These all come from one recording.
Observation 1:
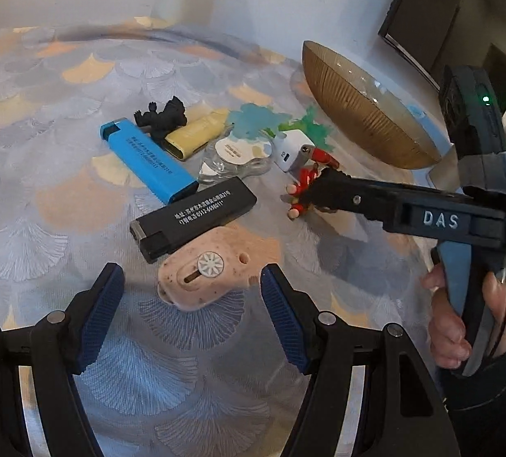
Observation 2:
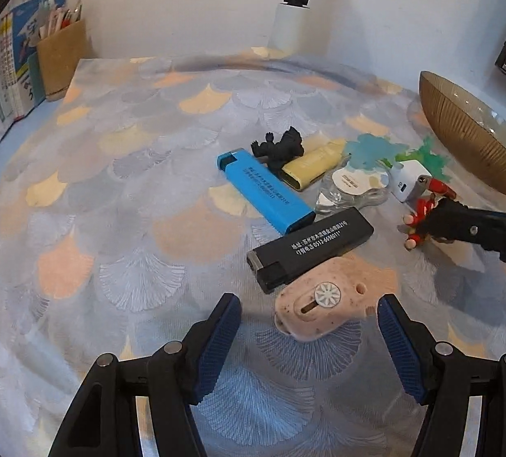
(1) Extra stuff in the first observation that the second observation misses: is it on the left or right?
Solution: right
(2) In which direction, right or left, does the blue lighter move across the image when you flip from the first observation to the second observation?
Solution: right
